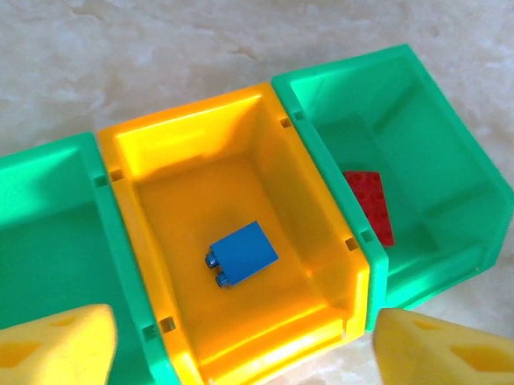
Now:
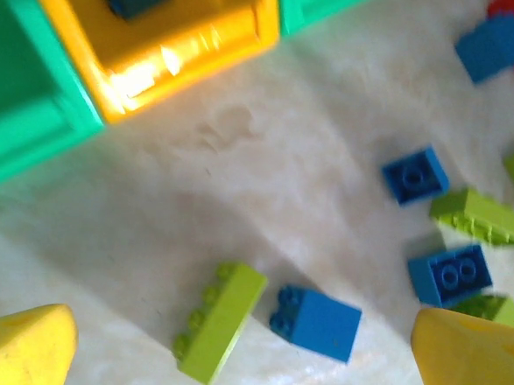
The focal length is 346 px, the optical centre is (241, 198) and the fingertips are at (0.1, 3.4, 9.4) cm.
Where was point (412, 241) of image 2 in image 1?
out of view
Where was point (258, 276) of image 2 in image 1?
out of view
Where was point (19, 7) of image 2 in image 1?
[152, 363]
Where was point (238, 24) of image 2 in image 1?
[328, 331]
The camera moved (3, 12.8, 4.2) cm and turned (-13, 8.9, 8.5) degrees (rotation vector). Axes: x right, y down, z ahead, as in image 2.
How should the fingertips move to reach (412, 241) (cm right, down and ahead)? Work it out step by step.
In image 1: out of view, so can't triangulate
Depth ≈ 25.2 cm
Right of the camera ≈ 12.6 cm
Down from the camera ≈ 3.2 cm
Offset = (right, down, depth) − fingertips = (12.6, 3.2, 25.2) − (0.1, 3.4, 9.4) = (12.5, -0.2, 15.8) cm
Would the fingertips close on that exact spot? no
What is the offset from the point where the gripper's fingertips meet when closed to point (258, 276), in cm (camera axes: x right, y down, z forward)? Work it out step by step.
In image 1: out of view, so can't triangulate
Depth ≈ 18.9 cm
Right of the camera = (x − centre x) × depth / focal length = (258 − 241) × 18.9 / 346 = 0.9 cm
Down from the camera = (y − centre y) × depth / focal length = (276 − 198) × 18.9 / 346 = 4.3 cm
Offset = (right, down, depth) − fingertips = (0.9, 4.3, 18.9) − (0.1, 3.4, 9.4) = (0.8, 0.9, 9.5) cm
Would the fingertips close on that exact spot? no
